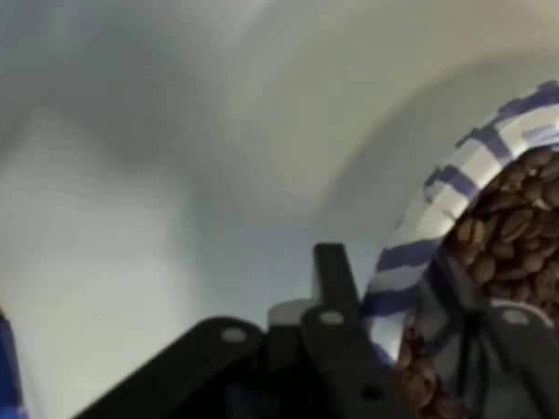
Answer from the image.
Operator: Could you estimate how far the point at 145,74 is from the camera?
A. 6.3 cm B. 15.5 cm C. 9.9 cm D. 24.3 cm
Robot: B.
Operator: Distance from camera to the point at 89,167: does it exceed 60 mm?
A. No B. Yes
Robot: B.
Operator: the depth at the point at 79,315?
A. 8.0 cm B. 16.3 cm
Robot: B.
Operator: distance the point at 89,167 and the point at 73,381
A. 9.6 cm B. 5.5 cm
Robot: B.
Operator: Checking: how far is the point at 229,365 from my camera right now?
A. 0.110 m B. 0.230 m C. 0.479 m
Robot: A.
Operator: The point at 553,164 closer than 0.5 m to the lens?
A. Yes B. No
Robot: A.
